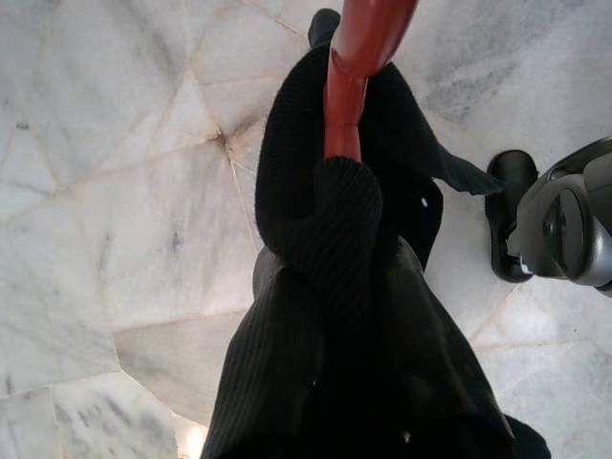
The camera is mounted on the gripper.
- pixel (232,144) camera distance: 678mm
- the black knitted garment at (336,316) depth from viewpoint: 66mm
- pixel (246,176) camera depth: 680mm
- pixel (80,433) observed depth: 867mm
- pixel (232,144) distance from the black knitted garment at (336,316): 648mm
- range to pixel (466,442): 80mm
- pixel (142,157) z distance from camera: 730mm
